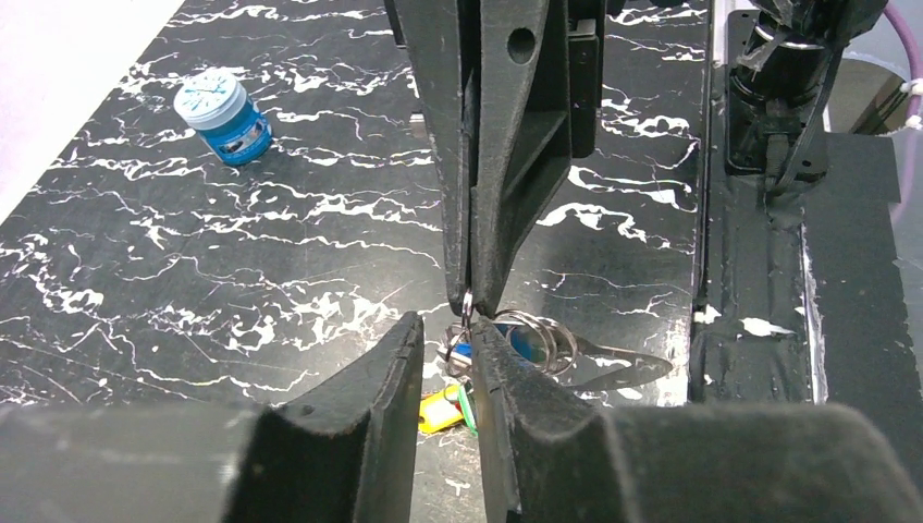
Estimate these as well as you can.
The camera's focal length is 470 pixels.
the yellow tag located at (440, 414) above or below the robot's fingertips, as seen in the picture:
Below
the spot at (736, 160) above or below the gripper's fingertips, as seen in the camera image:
Above
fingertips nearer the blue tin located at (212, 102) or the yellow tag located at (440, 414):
The yellow tag
